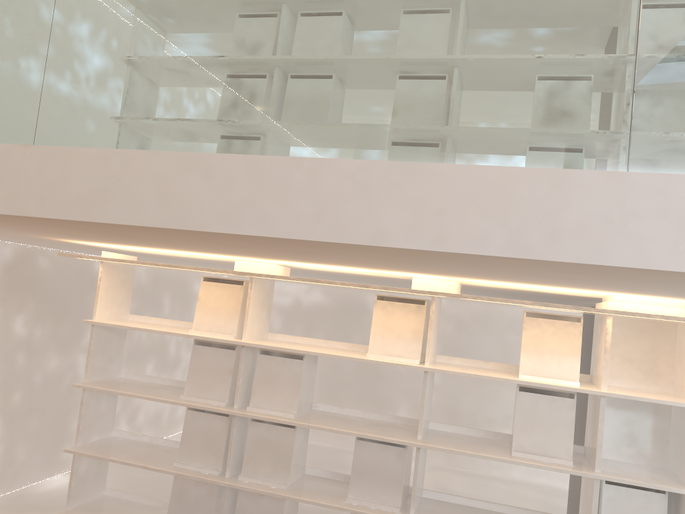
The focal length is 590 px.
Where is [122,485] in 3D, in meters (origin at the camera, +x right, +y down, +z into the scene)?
(-1.78, 1.85, 4.79)

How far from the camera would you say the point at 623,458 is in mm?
2667

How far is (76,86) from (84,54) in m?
0.11

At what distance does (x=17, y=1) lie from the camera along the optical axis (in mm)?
2046

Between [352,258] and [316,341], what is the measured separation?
1194 millimetres

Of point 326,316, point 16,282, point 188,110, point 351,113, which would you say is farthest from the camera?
point 326,316

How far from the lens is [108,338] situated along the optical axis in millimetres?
3256

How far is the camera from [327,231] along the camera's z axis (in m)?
1.55

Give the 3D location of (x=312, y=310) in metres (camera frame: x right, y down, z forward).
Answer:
(-0.37, 0.65, 7.14)

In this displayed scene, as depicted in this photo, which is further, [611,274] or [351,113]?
[351,113]

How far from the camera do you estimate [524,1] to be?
159 cm

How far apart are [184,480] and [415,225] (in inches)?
84.3

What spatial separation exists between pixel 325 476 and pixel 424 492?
506 millimetres

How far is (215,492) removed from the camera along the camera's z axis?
9.59ft

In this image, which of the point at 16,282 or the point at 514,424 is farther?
the point at 16,282

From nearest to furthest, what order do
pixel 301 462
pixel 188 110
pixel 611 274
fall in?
pixel 611 274 < pixel 188 110 < pixel 301 462

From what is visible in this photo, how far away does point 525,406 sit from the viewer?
2.59m

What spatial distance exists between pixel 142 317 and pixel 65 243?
2.08ft

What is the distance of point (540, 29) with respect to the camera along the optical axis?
5.15 feet

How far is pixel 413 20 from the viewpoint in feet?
5.46

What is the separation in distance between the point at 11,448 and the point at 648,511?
4.18 meters

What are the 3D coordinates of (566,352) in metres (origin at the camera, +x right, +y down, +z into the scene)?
(0.96, 0.41, 2.56)

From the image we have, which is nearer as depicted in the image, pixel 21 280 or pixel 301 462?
pixel 301 462
